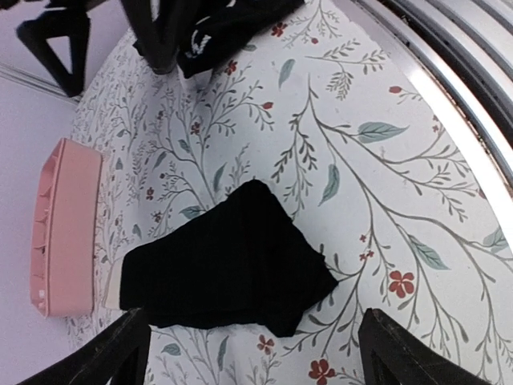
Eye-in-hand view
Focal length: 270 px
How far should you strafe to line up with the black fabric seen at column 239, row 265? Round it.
left by 1 cm

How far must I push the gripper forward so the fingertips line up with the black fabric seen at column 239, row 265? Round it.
8 cm

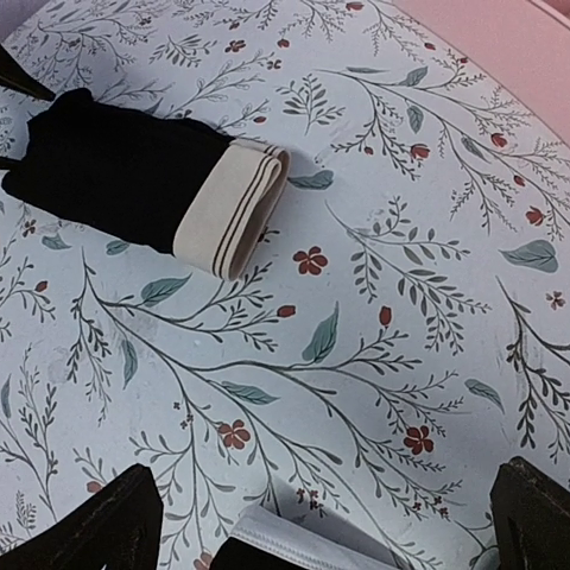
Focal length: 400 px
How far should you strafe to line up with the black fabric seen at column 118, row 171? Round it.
left by 13 cm

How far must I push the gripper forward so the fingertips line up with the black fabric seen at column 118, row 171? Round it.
18 cm

